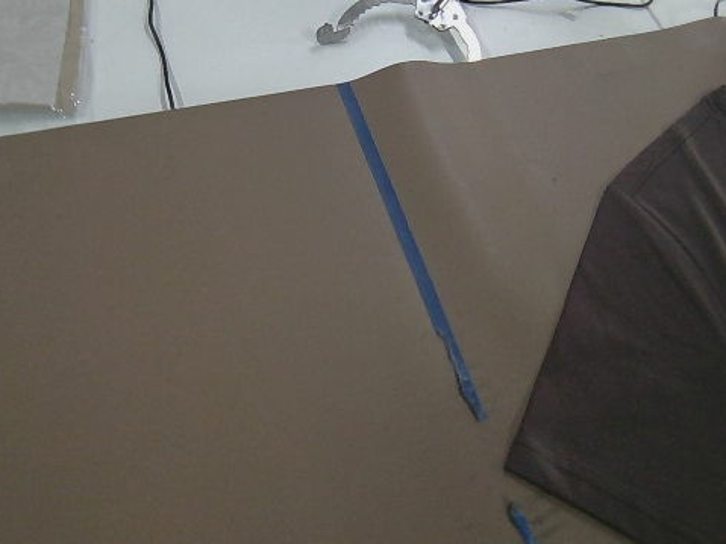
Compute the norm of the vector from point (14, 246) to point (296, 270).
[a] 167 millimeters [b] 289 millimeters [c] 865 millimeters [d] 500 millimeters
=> a
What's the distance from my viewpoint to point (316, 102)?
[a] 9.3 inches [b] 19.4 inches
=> b
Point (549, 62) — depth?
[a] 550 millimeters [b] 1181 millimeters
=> a
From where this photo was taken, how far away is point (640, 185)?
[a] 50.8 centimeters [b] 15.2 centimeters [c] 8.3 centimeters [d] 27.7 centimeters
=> a
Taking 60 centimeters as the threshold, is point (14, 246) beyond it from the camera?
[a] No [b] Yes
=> a
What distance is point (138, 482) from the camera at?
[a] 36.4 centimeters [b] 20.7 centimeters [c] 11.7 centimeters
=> a
